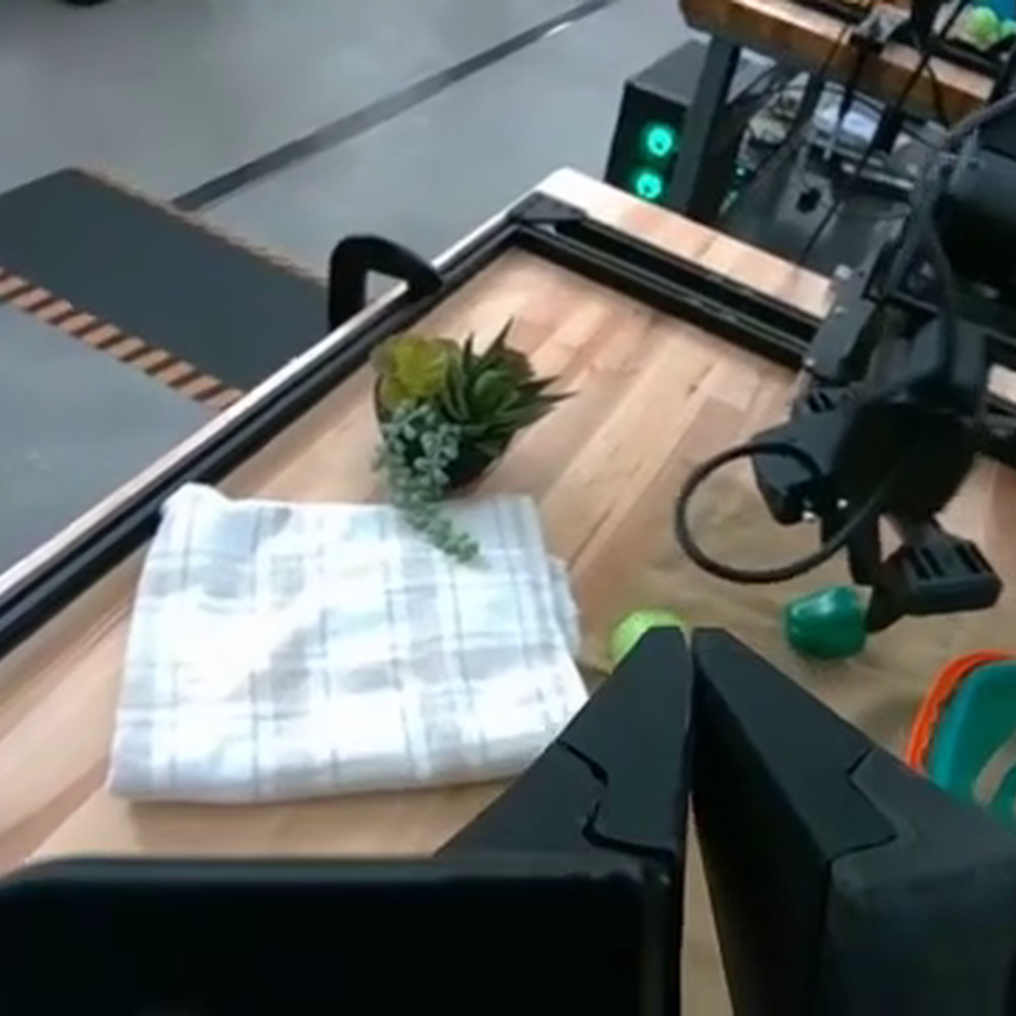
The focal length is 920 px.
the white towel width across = 24.3 cm
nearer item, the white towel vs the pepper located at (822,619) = the white towel
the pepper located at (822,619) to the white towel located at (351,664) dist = 29.6 cm
